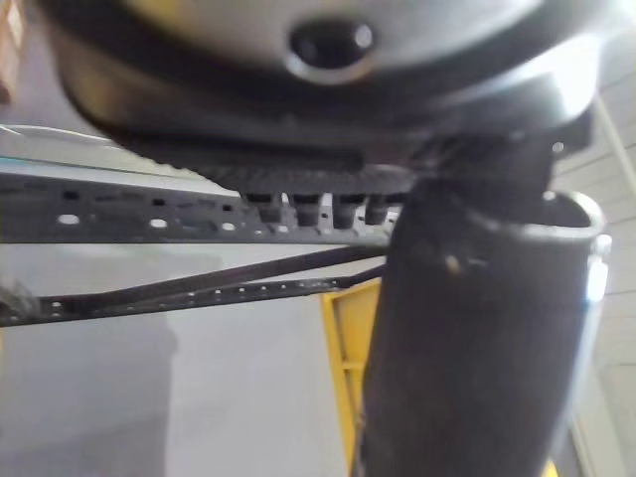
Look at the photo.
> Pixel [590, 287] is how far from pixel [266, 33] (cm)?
5.6
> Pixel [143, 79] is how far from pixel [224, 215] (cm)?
29.3
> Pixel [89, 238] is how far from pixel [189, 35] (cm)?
28.4
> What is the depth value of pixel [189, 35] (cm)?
3.6
